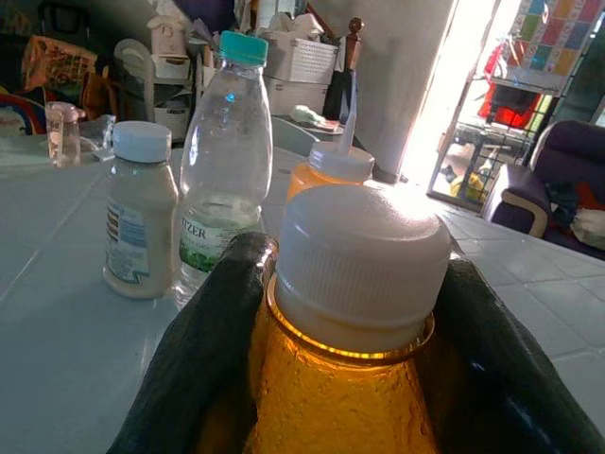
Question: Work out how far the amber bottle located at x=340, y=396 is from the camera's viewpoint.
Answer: Approx. 0.063 meters

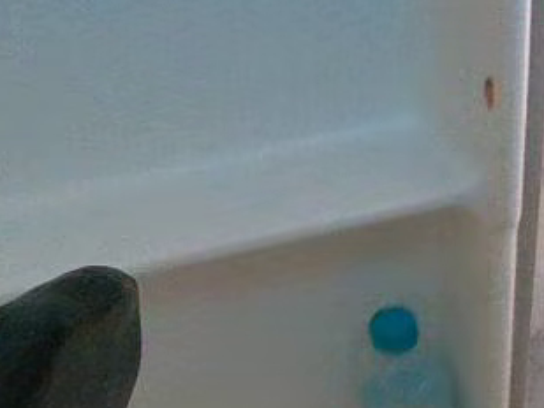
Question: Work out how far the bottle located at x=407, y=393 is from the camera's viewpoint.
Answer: Approx. 0.454 meters

